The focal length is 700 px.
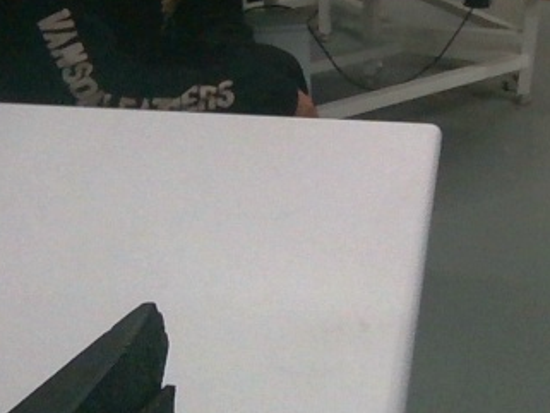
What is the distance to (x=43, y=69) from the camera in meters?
1.099

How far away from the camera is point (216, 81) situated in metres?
1.128

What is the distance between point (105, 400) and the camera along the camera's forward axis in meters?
0.087

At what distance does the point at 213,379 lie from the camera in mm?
429

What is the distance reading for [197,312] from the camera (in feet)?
1.578

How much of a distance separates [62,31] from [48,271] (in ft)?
2.062

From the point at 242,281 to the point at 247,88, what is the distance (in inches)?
26.69

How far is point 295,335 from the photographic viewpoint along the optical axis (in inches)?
17.75

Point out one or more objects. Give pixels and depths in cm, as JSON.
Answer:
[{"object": "white table", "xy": [175, 244], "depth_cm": 54.9}]

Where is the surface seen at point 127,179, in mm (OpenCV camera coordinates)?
(-126, -25, 634)

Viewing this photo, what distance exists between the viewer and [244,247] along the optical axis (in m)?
0.534

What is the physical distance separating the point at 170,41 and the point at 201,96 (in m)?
0.203

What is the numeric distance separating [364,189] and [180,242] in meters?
0.154

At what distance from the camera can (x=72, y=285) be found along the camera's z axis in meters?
0.521

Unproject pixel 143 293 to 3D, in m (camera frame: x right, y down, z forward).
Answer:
(-0.088, 0.060, 0.504)

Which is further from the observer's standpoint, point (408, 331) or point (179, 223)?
point (179, 223)
